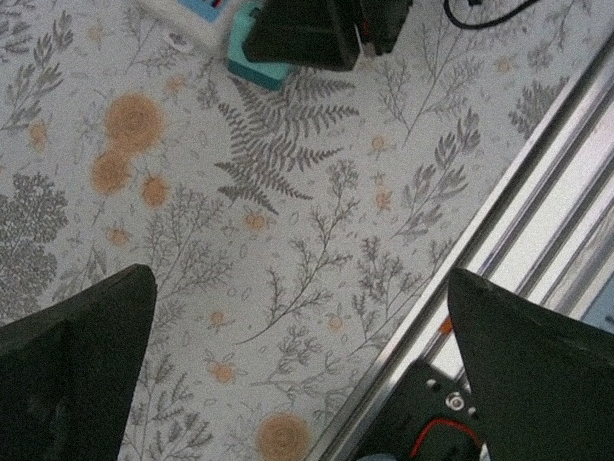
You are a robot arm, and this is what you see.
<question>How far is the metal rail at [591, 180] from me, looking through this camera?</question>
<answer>Approximately 342 mm</answer>
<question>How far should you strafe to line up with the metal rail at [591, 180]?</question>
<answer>212 mm to the right</answer>
